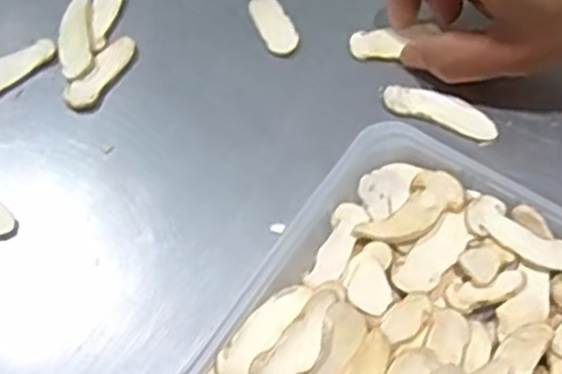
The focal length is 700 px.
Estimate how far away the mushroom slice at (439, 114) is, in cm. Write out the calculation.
Endpoints: (382, 92), (498, 131)
True span ≈ 6.2 cm
Span in the image = √((498 − 382)² + (131 − 92)²) = 122 px
Depth = focal length × true span / span in the image = 700 × 6.2 / 122 = 35.6 cm
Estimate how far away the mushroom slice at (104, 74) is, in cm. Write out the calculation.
Endpoints: (134, 41), (70, 108)
True span ≈ 5.0 cm
Span in the image = √((134 − 70)² + (108 − 41)²) = 93 px
Depth = focal length × true span / span in the image = 700 × 5.0 / 93 = 37.6 cm
